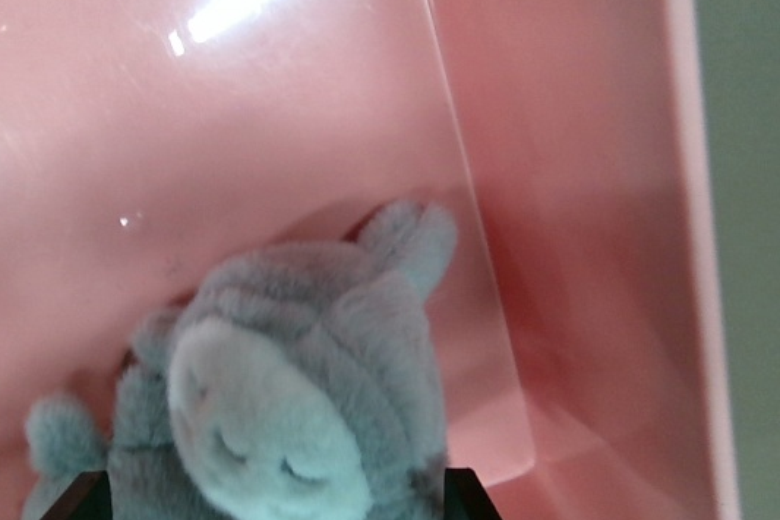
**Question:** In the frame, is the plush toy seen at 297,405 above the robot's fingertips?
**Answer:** yes

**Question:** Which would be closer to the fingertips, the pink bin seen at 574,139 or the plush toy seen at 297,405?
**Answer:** the plush toy

